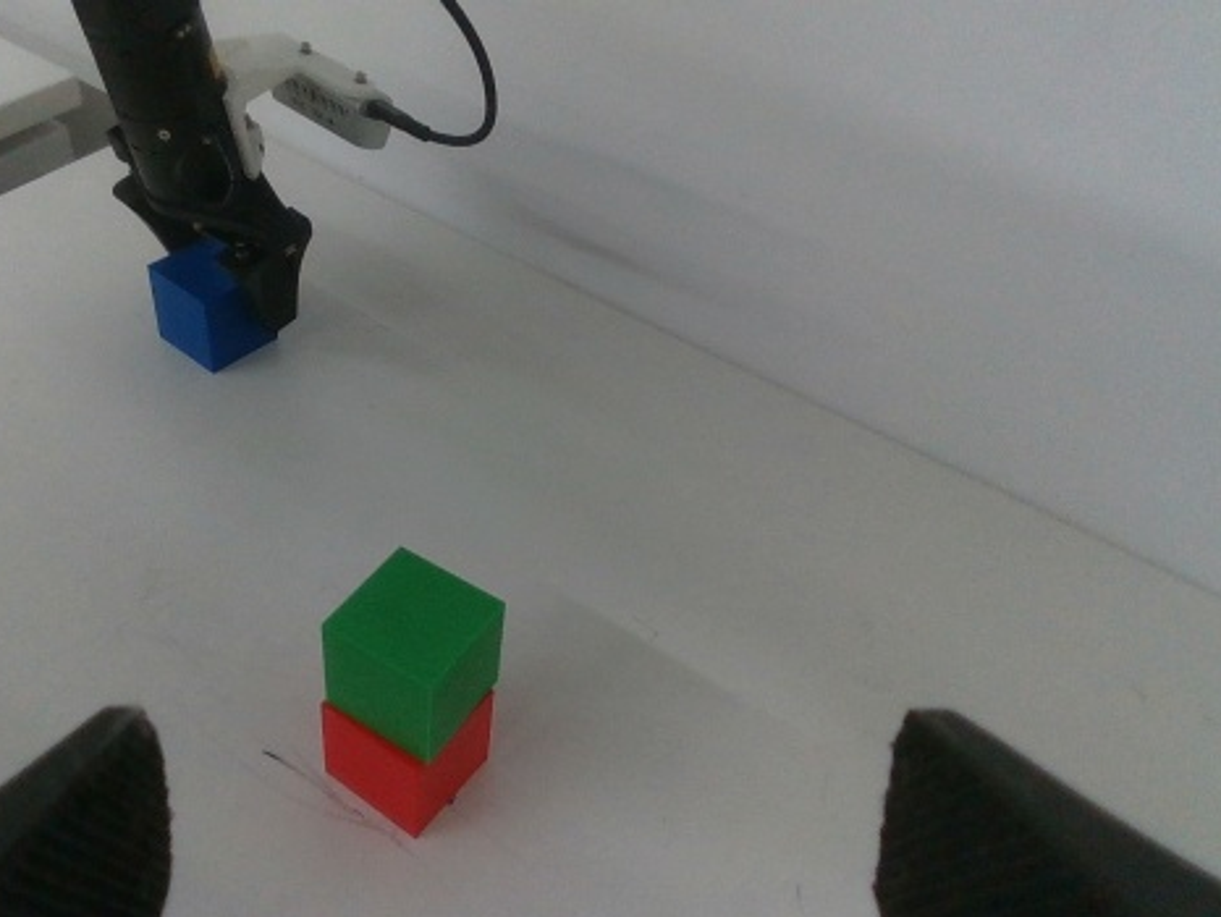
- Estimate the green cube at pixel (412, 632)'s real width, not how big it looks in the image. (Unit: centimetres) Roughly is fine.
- 7 cm.
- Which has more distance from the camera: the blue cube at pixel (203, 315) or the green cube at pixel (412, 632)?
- The blue cube.
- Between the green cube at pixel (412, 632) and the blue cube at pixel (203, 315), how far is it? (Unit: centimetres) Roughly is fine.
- 29 cm.
